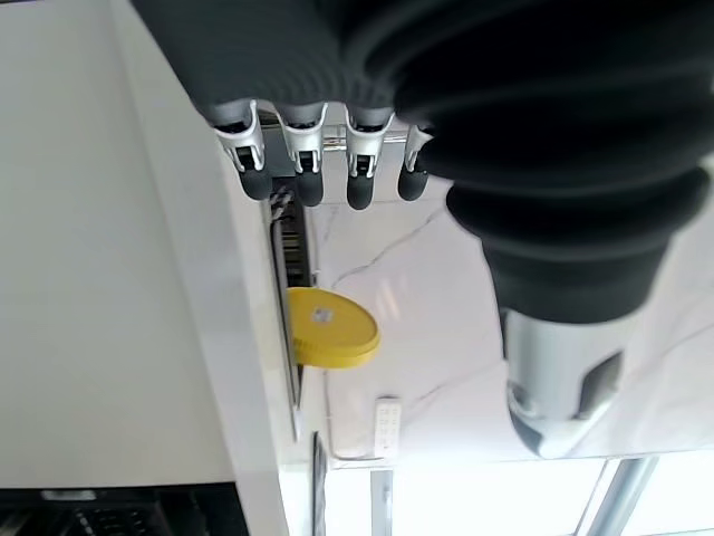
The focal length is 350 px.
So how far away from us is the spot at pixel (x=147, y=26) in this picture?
6.4 cm.
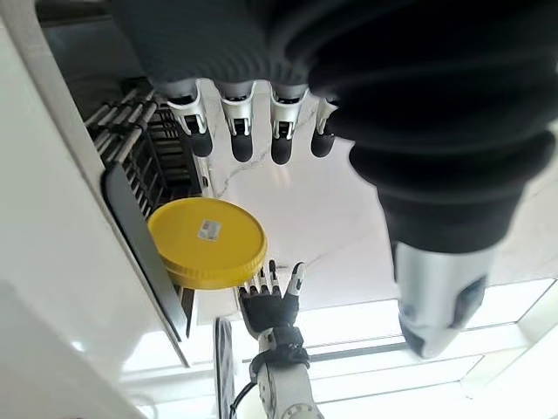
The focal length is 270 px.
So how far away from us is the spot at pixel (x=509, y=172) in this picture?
5.5 cm.
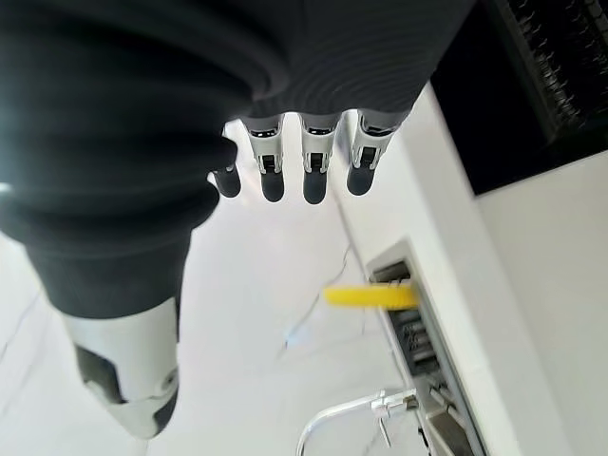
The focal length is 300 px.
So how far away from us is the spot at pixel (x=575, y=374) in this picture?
30.5 cm.
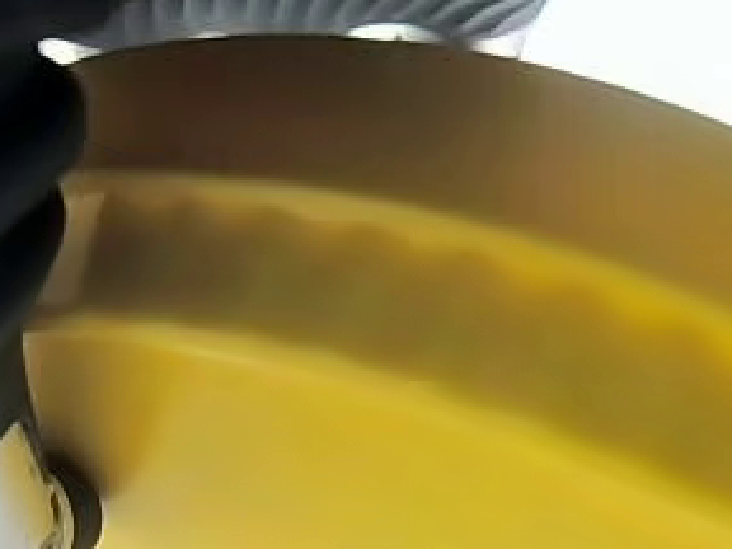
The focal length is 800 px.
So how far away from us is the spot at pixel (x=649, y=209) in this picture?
7.9 cm.
